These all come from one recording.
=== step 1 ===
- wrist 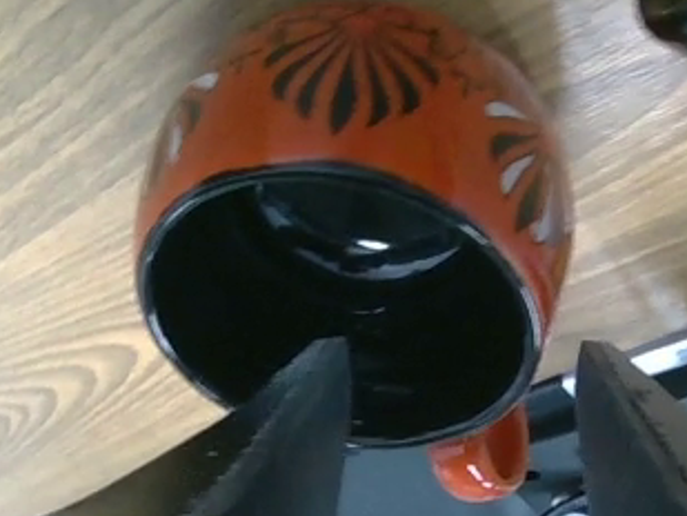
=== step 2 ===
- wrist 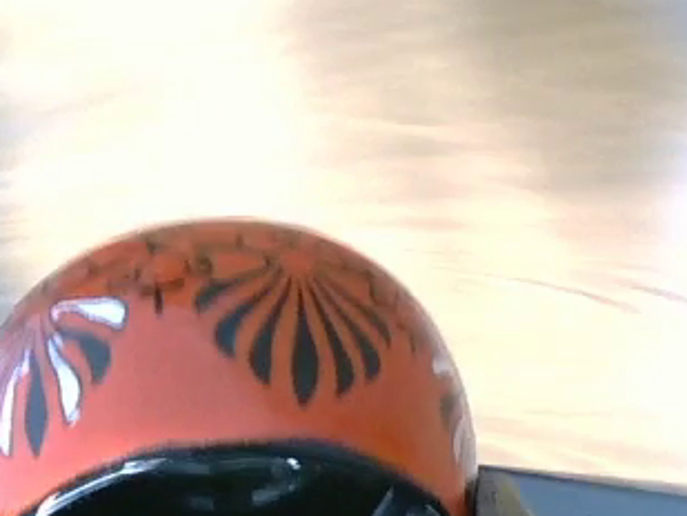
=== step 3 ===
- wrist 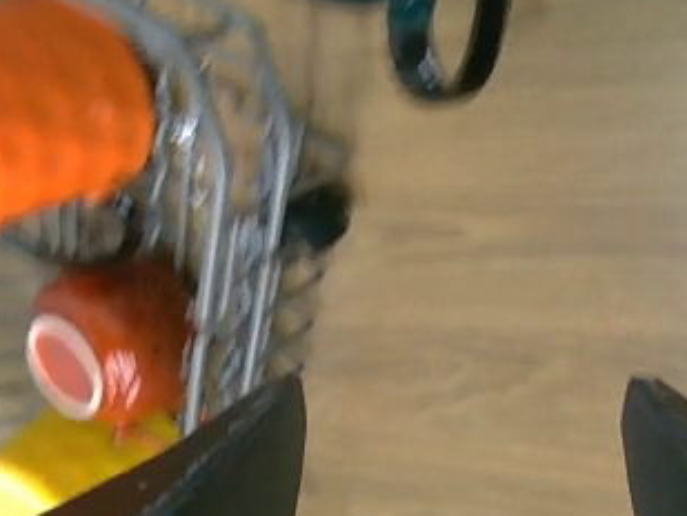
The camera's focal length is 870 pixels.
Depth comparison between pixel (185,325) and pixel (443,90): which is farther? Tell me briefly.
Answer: The more distant is pixel (185,325).
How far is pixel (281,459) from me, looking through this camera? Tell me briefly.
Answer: 12.6 cm or so.
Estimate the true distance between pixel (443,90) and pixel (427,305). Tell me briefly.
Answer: It comes to 10.2 cm.
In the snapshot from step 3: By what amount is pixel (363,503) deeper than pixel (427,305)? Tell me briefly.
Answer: Pixel (363,503) is 5.5 cm farther back.
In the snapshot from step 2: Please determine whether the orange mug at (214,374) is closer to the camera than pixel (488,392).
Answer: Yes
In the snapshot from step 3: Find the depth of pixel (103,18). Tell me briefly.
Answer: I'd say 39.2 cm.
